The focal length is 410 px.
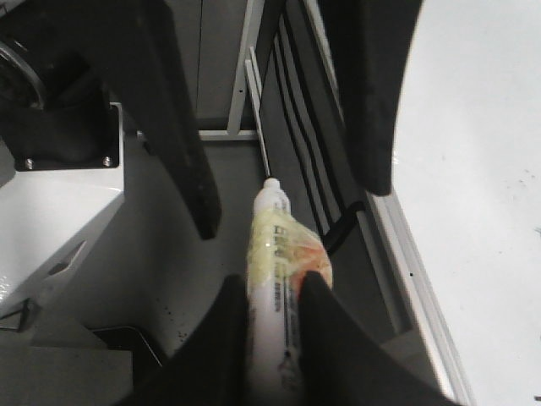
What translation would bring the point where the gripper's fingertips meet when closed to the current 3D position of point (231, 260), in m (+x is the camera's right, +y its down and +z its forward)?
(-0.122, 0.154, 1.053)

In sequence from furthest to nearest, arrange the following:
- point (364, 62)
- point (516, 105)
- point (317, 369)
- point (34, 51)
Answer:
point (516, 105), point (34, 51), point (364, 62), point (317, 369)

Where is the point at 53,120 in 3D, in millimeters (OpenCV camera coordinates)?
(-182, -61, 344)

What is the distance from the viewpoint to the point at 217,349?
7.8cm

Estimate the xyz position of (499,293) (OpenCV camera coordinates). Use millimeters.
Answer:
(152, 67, 281)

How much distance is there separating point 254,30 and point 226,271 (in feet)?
2.065

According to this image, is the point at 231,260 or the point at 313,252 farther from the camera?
the point at 231,260

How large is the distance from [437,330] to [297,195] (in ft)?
1.262

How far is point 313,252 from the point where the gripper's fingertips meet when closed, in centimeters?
1.9

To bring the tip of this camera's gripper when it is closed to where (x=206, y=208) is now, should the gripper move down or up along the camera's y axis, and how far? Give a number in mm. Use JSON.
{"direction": "up", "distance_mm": 27}

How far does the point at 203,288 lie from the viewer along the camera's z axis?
1.121 metres

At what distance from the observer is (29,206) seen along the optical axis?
0.390 m

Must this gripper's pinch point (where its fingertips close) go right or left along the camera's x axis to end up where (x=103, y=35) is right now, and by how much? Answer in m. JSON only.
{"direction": "left", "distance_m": 0.045}

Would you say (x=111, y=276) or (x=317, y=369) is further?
(x=111, y=276)

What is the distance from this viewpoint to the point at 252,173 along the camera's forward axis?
1317 millimetres

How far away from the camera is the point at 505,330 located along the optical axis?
273 millimetres

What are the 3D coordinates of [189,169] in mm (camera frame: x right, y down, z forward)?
(-25, -7, 125)

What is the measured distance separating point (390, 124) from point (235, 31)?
91.1 cm

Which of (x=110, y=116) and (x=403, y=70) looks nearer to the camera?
(x=403, y=70)

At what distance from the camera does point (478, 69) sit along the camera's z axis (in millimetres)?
337

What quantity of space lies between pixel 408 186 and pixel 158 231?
94.9 centimetres

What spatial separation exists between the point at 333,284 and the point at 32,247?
37.2 centimetres

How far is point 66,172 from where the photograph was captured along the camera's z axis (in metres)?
0.398

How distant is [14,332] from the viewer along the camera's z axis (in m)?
0.446

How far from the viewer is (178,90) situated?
11.5 centimetres

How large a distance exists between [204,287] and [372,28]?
108.2cm

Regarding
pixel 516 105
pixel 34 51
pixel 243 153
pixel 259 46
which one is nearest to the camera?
pixel 34 51
